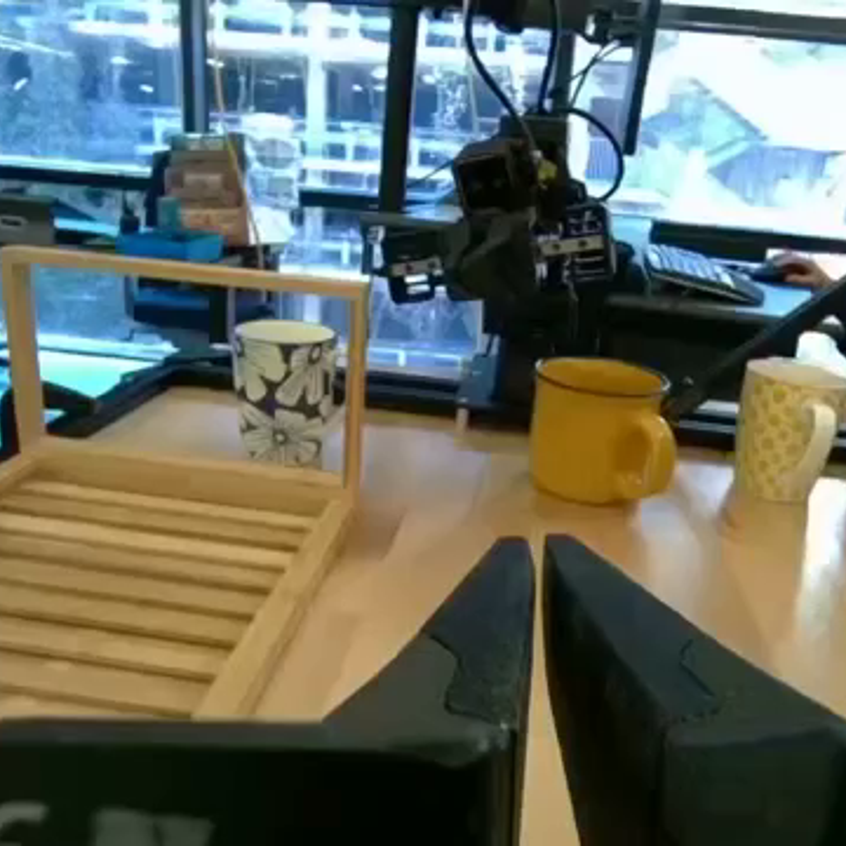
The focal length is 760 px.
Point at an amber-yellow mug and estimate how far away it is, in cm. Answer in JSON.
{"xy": [602, 433], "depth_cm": 59.0}
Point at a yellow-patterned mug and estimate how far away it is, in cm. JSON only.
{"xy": [795, 395], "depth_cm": 61.7}
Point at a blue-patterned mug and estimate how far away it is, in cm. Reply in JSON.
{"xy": [283, 348], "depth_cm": 59.4}
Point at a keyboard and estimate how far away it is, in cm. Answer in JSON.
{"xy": [680, 269], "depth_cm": 128.3}
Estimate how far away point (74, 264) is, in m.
0.516
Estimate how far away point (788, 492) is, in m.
0.651
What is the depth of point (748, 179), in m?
3.463
